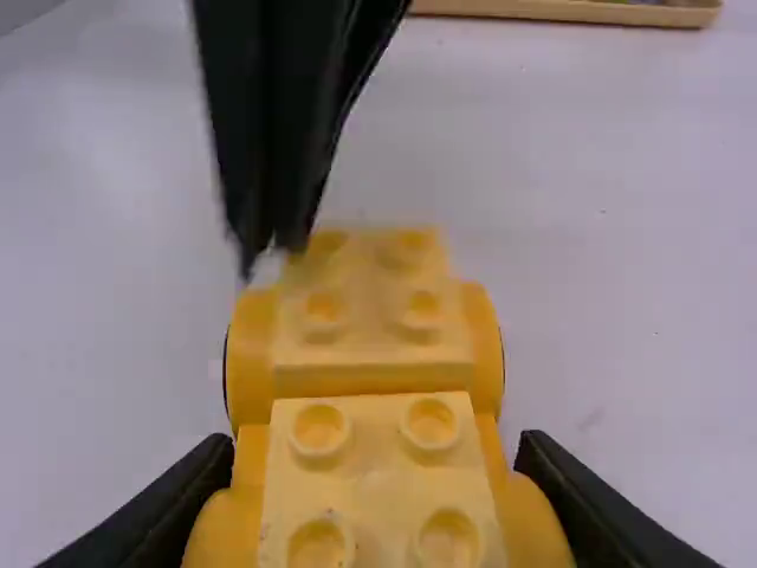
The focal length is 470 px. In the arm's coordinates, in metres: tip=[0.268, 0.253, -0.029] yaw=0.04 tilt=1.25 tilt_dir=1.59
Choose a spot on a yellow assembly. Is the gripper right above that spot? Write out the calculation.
Yellow assembly: at (373, 368)
Going straight down, the gripper lands at: (383, 459)
Gap right in the picture: about -0.003 m
Gap up in the picture: about 0.002 m
Picture right, in the arm's axes = (cos(yaw), sin(yaw)) = (cos(0.04), sin(0.04)) = (0.999, 0.040)
Picture up, in the arm's axes = (-sin(yaw), cos(yaw)) = (-0.040, 0.999)
Move = gap right * picture right + gap up * picture up = -0.003 * (0.999, 0.040) + 0.002 * (-0.040, 0.999) = (-0.003, 0.002) m
Target = tip + move = (0.268, 0.253) + (-0.003, 0.002) = (0.265, 0.255) m
Distance to move = sqrt((-0.003)^2 + 0.002^2) = 0.004 m
Lined up (within 0.02 m)? 0.004 < 0.02, so yes
